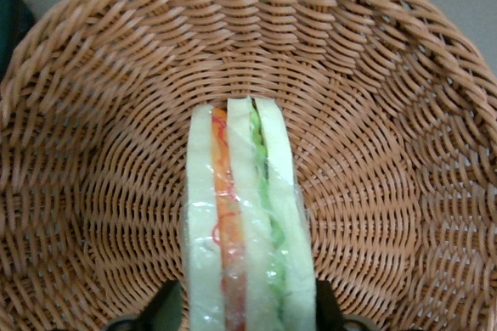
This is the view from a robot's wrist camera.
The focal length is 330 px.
fingertip plane to the basket at pixel (408, 152) = 50 millimeters
range to the sandwich at pixel (242, 262) from gripper tips = 47 millimeters
jaw alignment to the basket at pixel (408, 152) = right: 95 millimeters, up: 68 millimeters
